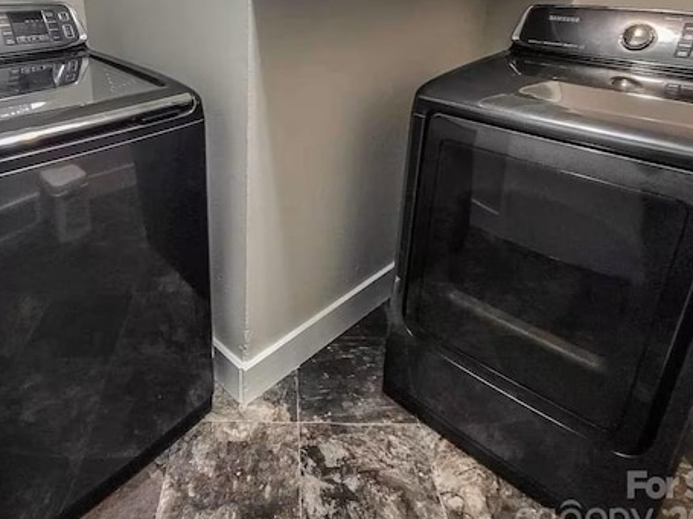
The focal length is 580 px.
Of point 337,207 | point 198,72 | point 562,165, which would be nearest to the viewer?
point 562,165

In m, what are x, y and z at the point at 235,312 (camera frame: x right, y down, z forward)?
(-0.27, 0.13, 1.37)

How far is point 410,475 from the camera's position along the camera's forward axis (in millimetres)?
1299

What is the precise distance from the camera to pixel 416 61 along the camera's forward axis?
1.59 m

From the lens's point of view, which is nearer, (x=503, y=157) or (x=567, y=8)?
(x=503, y=157)

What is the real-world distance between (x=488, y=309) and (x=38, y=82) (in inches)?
37.7

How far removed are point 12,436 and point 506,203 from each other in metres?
0.96

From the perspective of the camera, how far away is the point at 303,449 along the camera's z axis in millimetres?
1339

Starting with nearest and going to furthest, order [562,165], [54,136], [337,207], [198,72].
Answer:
[54,136], [562,165], [198,72], [337,207]

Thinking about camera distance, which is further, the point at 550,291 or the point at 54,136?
the point at 550,291

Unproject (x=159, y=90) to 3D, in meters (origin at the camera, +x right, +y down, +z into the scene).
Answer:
(-0.33, -0.30, 1.01)

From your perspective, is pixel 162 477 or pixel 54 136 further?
pixel 162 477

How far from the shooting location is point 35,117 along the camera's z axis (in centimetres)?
84

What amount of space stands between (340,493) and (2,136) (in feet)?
3.07

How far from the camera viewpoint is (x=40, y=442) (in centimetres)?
98

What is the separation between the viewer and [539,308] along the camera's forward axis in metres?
1.13

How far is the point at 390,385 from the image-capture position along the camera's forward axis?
1.48m

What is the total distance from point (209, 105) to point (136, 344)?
0.51m

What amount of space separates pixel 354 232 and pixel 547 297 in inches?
25.5

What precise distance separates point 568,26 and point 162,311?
103 centimetres

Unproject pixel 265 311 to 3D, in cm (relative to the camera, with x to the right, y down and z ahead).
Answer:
(-20, 13, 141)

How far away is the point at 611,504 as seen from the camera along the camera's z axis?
1.14 meters

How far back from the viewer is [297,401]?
58.3 inches
